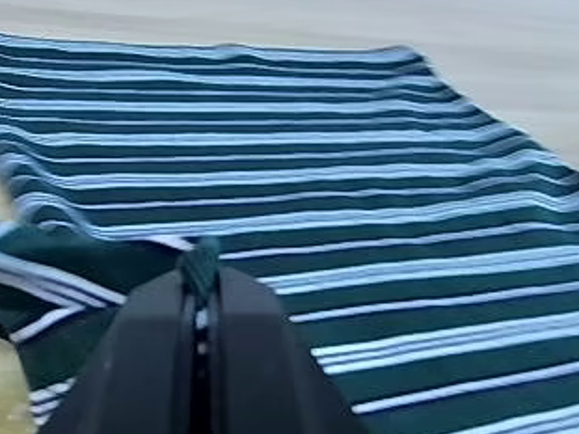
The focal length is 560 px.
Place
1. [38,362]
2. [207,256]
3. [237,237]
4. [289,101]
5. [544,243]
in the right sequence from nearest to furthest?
[207,256]
[38,362]
[237,237]
[544,243]
[289,101]

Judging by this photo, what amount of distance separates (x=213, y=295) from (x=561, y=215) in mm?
250

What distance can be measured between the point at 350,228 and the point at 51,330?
139 mm

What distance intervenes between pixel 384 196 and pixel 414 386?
0.339 ft

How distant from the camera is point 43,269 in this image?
142 mm

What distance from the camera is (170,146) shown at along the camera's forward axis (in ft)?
0.871

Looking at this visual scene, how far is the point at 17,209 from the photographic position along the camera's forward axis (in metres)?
0.203

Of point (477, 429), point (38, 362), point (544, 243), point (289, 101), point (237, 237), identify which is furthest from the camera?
point (289, 101)

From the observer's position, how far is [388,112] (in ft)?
1.155

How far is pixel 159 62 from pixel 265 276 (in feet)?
0.603

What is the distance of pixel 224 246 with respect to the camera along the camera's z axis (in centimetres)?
21.5

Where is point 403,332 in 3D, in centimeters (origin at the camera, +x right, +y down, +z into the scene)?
(3.8, 4.0, 20.5)

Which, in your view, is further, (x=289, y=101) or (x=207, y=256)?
(x=289, y=101)

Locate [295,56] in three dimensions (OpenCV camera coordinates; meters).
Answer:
(0.003, -0.108, 0.390)

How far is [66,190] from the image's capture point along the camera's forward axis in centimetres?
21.8

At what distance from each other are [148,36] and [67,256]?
26.2cm

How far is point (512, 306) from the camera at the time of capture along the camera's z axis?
230mm

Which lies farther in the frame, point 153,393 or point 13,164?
point 13,164

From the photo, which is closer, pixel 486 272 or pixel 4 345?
pixel 4 345

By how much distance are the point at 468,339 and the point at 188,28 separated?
0.942ft

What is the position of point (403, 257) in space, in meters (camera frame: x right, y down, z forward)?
(0.044, 0.016, 0.236)

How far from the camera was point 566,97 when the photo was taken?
1.459 ft

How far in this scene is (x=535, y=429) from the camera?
7.44 inches
